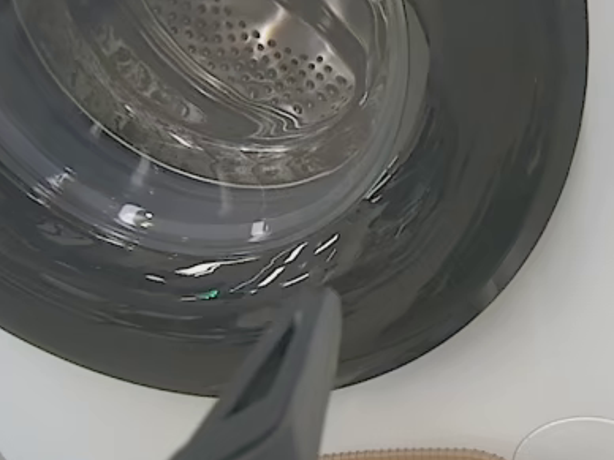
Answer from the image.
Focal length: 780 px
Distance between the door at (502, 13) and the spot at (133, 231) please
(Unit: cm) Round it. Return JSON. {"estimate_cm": 29}
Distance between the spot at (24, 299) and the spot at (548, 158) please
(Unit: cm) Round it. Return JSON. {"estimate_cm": 35}
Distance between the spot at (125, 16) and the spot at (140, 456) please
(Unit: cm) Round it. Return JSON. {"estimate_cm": 34}
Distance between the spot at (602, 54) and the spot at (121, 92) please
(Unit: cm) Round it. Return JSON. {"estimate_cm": 30}
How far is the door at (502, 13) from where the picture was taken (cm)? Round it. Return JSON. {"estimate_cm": 35}
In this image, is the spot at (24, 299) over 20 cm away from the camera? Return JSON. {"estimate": true}
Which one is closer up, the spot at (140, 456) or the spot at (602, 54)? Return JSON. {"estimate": "spot at (602, 54)"}
